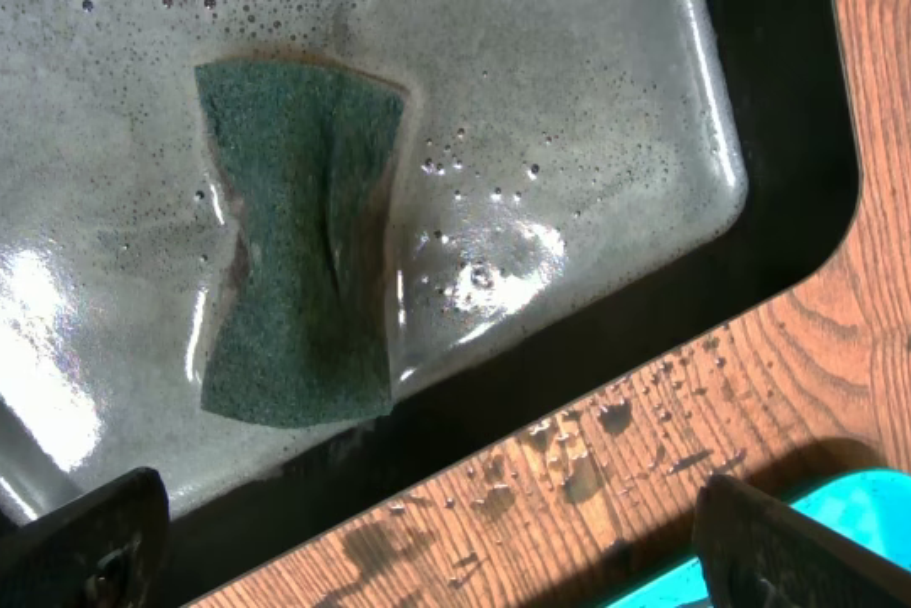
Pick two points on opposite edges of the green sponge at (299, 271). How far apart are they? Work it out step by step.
True size ~ 9.1 cm
Edges: (299, 61), (299, 428)
Size in the image = 428 - 61 = 367 px
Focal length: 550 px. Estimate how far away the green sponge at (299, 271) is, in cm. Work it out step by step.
Depth = focal length * true size / size in the image = 550 * 9.1 / 367 = 13.6 cm
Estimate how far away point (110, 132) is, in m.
0.143
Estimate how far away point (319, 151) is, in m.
0.130
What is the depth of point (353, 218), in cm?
14.3
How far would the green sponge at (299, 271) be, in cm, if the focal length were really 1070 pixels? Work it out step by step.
Depth = focal length * true size / size in the image = 1070 * 9.1 / 367 = 26.5 cm
